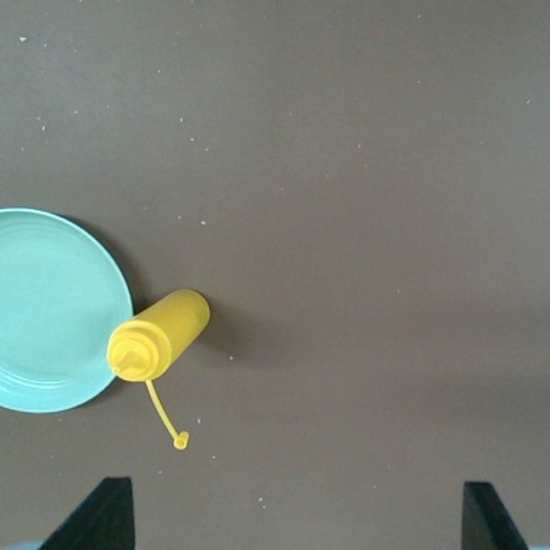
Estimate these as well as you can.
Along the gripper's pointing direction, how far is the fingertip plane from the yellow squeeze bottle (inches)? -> 9.7 in
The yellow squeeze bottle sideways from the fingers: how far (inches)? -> left 5.0 in
